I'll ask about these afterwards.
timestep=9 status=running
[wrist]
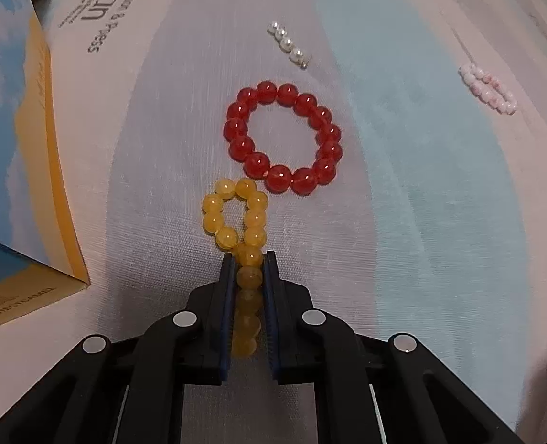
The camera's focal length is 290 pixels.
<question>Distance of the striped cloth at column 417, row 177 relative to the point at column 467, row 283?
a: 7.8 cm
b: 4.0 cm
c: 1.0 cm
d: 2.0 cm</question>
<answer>a</answer>
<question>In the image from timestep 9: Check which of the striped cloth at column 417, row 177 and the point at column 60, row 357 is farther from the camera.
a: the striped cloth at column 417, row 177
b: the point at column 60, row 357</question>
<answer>a</answer>
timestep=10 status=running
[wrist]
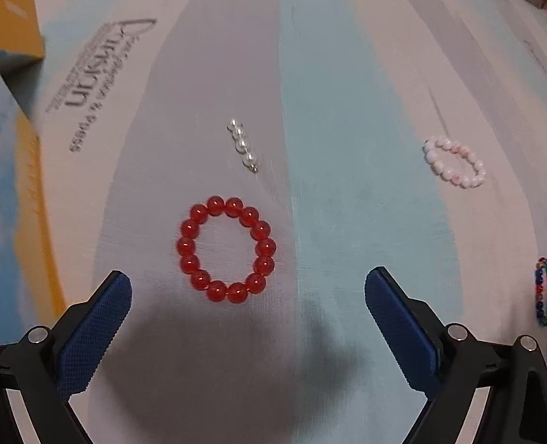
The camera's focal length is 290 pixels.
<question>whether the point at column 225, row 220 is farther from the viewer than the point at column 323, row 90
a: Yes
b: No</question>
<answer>b</answer>
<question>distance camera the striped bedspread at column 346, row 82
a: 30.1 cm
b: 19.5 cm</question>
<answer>a</answer>
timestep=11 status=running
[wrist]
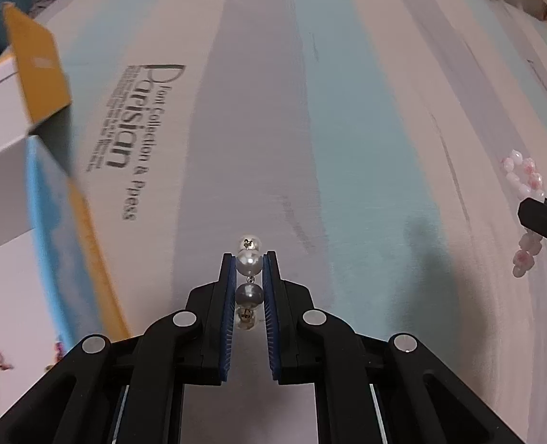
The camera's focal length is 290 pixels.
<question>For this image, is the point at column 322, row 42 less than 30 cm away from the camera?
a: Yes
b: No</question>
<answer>b</answer>
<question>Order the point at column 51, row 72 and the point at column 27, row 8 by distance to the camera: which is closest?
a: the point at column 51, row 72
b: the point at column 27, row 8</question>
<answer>a</answer>
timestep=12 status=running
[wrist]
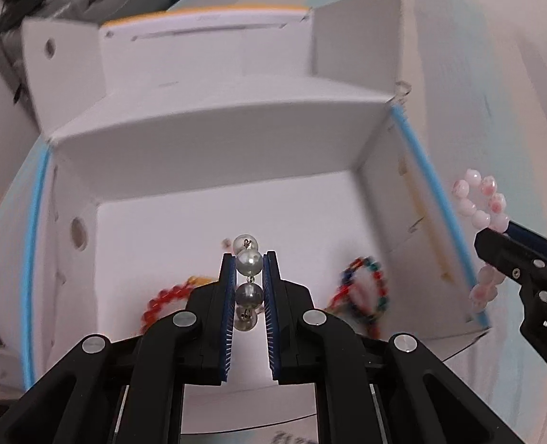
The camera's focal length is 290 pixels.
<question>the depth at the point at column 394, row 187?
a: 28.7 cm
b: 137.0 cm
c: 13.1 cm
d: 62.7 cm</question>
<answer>a</answer>
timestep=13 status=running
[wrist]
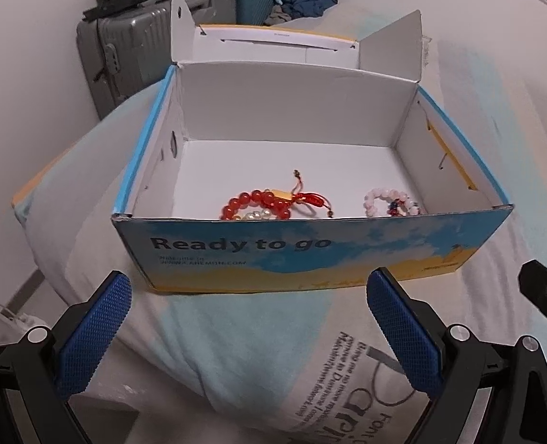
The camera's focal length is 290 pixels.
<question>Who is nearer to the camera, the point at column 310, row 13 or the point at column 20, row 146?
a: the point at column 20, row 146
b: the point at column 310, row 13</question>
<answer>a</answer>
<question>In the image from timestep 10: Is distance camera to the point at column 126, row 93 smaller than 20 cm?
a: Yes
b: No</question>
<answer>b</answer>
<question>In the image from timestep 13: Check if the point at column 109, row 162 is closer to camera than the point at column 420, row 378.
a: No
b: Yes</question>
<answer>a</answer>
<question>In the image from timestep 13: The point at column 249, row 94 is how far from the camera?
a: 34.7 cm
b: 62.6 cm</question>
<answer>a</answer>
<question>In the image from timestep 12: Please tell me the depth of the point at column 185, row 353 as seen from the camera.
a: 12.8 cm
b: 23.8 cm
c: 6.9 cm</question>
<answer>c</answer>
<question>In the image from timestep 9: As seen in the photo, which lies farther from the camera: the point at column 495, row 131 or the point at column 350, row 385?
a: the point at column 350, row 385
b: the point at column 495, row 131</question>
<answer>b</answer>
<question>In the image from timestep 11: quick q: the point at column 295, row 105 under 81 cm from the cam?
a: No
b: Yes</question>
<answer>b</answer>
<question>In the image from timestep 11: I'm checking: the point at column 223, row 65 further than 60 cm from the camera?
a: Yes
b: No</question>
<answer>b</answer>
